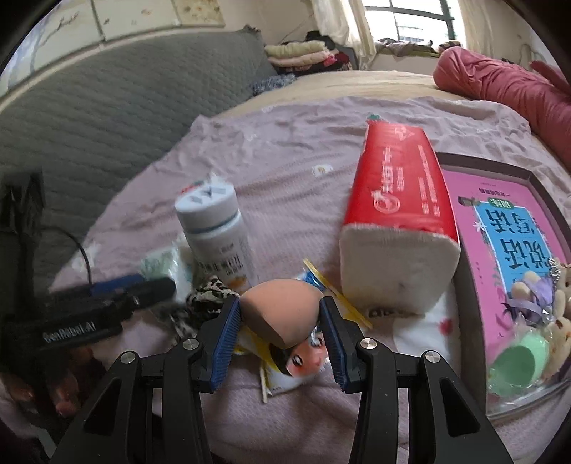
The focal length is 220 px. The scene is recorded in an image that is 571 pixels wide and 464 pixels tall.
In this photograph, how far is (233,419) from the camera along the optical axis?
12.7 cm

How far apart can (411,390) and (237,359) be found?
0.137 meters

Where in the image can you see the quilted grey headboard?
[106, 104]

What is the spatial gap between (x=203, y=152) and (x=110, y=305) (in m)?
0.508

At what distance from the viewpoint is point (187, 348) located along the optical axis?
7.1 cm

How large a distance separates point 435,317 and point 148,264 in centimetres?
24.9

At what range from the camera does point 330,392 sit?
4.93 inches

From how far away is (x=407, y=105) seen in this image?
433 mm

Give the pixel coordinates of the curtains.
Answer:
(352,32)

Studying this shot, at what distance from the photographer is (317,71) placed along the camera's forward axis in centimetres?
137.5

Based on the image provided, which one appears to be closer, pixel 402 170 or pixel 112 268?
pixel 402 170

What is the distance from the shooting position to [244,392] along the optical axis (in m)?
0.139

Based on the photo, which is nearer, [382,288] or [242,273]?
[382,288]

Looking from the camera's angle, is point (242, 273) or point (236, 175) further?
point (236, 175)

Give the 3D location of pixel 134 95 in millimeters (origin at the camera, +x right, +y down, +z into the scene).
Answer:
(-522, -527, 514)

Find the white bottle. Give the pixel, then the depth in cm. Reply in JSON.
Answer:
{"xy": [213, 228], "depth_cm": 15.2}

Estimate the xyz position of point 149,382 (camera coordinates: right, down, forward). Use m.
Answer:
(-0.049, 0.051, 0.058)

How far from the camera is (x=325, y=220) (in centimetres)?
24.4

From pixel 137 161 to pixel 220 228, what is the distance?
2.137 feet

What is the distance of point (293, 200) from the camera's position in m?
0.282
